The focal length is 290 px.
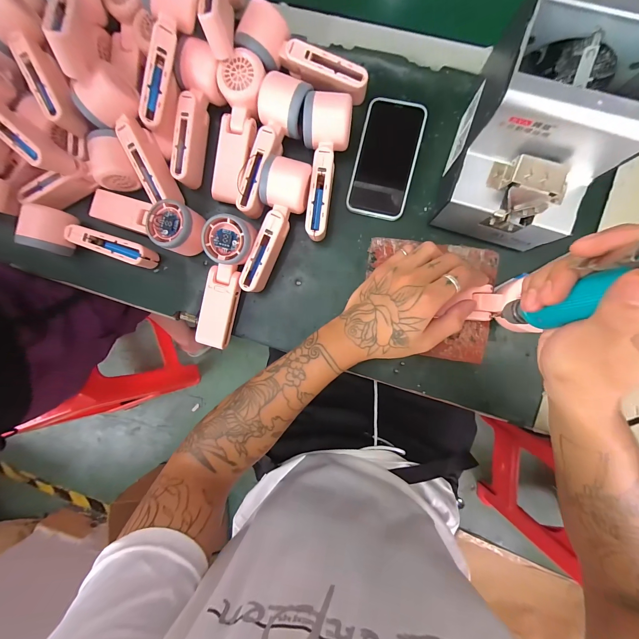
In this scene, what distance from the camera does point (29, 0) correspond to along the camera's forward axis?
35.7cm

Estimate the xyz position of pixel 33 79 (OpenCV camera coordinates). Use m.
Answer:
(-0.326, -0.274, 0.330)

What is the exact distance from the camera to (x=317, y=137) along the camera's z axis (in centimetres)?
34.8

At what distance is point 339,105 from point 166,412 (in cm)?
111.7

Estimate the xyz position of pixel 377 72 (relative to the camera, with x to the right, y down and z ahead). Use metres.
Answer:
(0.073, -0.314, 0.368)

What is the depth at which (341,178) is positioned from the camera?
0.38 metres

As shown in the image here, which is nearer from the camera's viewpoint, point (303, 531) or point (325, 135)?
point (303, 531)

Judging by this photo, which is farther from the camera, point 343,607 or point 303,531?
point 303,531

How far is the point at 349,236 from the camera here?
0.38 m

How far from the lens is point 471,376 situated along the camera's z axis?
37.0 centimetres

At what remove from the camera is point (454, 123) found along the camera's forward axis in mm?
367

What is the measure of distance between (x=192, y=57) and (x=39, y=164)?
0.21 metres

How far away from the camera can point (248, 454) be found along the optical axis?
1.054ft

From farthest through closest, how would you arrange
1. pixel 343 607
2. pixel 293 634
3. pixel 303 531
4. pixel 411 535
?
pixel 411 535 → pixel 303 531 → pixel 343 607 → pixel 293 634

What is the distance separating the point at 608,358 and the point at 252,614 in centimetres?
29.6

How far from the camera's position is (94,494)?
51.05 inches

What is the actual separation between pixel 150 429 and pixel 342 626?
3.831ft

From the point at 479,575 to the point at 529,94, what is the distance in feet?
4.28

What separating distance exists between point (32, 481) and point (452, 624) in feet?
4.68

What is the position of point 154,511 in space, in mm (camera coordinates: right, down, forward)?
(-155, 181, 272)

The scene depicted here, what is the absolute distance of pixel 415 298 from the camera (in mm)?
276

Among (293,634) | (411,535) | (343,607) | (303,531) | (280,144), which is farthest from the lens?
(280,144)
